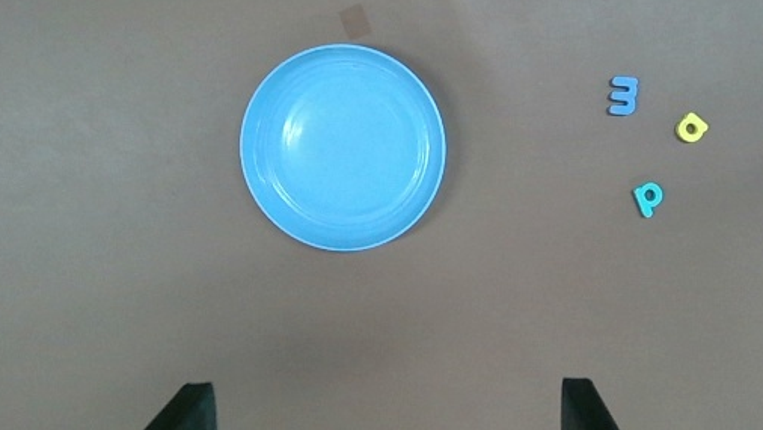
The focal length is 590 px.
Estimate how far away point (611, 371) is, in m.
0.597
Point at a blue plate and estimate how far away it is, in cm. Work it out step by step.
Position in the image: (341, 138)
Edges: (240, 147), (445, 147)
Apparent size = 445 - 240 = 205 px
True size ≈ 19.7 cm
Distance from the camera = focal length × true size / apparent size = 590 × 19.7 / 205 = 56.7 cm
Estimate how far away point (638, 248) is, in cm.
58.3
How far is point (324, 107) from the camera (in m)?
0.575
